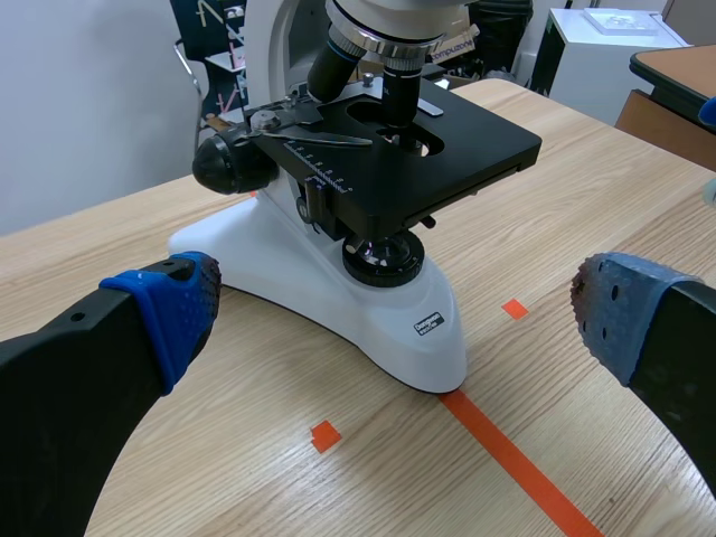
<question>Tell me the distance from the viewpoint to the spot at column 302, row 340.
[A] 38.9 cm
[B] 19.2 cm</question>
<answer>A</answer>
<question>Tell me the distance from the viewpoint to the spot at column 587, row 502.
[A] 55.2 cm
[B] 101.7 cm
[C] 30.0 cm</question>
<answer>C</answer>
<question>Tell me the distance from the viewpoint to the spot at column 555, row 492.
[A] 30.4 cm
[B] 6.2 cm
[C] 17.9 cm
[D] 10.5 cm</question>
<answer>A</answer>
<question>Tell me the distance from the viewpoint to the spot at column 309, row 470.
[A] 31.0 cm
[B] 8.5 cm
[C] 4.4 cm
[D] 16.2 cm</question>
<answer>A</answer>
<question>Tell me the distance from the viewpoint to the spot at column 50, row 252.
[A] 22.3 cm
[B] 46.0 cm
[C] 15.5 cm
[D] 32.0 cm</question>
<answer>B</answer>
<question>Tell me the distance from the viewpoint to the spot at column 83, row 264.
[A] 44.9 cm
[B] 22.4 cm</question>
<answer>A</answer>
